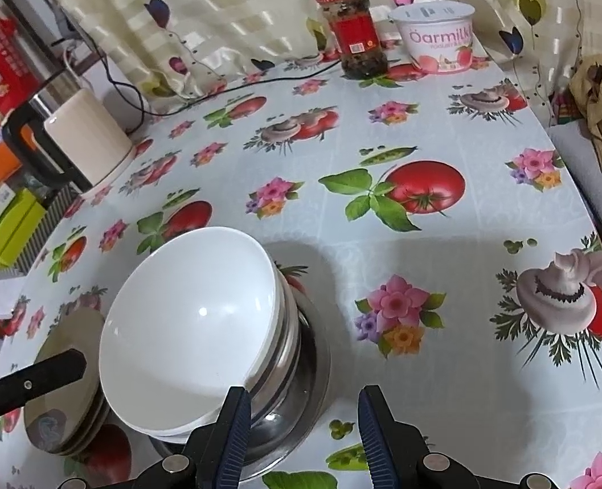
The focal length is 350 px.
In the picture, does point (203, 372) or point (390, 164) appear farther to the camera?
point (390, 164)

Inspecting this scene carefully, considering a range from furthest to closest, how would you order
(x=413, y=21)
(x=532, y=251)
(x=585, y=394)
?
(x=413, y=21) → (x=532, y=251) → (x=585, y=394)

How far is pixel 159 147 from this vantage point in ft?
1.873

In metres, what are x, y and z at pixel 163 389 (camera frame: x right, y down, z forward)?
(-0.076, 0.077, 0.170)

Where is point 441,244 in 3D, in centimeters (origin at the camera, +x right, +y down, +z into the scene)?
(9.9, -0.2, 23.4)

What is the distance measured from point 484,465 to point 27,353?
0.537m

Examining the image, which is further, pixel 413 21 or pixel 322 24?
pixel 322 24

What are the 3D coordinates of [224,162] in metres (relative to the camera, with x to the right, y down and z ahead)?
(-0.095, -0.104, 0.424)

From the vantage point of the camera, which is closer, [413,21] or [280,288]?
[280,288]

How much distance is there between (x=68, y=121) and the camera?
48.0 cm

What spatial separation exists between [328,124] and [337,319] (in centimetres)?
25.3

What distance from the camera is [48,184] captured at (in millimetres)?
478

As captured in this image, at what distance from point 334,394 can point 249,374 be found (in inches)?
3.29

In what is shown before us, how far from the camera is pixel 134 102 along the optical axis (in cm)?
66.7

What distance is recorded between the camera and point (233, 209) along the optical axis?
1.149ft

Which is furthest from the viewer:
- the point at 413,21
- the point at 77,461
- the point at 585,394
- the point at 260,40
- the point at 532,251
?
the point at 260,40

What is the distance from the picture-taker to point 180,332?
0.629ft

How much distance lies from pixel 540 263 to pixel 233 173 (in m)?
0.323

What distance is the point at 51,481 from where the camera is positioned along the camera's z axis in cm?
21.8

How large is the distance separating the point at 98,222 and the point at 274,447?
1.548ft

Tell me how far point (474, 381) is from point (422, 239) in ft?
0.358

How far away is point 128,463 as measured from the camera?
209 millimetres

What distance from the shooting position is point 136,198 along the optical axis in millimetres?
468
